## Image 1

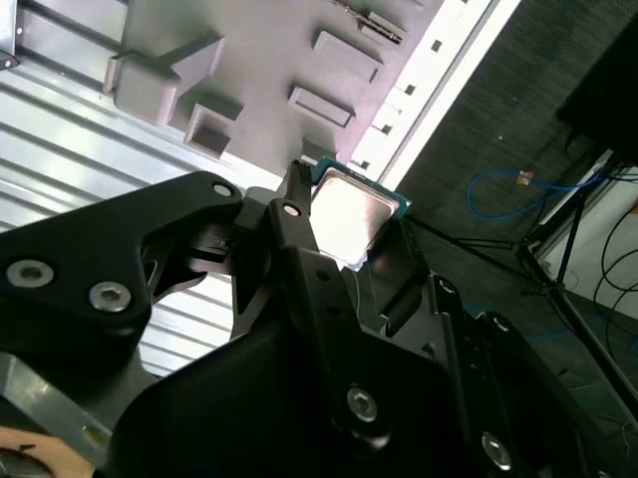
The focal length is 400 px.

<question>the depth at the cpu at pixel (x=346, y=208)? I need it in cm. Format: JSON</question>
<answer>{"answer_cm": 14.9}</answer>
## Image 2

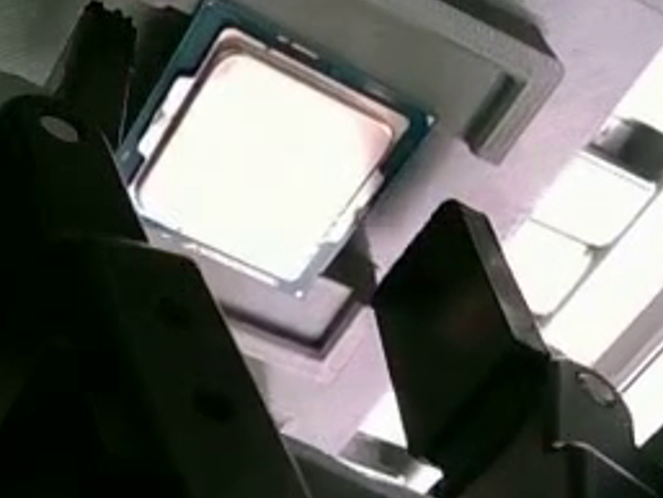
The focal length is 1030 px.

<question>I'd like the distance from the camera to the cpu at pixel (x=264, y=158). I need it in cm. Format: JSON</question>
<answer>{"answer_cm": 14.5}</answer>
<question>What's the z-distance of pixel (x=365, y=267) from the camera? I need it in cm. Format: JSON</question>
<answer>{"answer_cm": 16.8}</answer>
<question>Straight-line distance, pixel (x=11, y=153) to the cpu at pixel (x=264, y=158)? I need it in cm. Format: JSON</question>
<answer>{"answer_cm": 4.7}</answer>
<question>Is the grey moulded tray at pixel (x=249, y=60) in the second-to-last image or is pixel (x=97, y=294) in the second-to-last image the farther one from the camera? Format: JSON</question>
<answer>{"answer": "grey moulded tray at pixel (x=249, y=60) in the second-to-last image"}</answer>
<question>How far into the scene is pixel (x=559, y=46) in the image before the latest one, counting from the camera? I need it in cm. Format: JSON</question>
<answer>{"answer_cm": 108.9}</answer>
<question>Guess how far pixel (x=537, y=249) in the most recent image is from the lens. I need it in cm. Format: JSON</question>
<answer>{"answer_cm": 18.6}</answer>
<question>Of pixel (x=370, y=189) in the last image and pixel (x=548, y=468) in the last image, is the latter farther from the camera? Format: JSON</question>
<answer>{"answer": false}</answer>
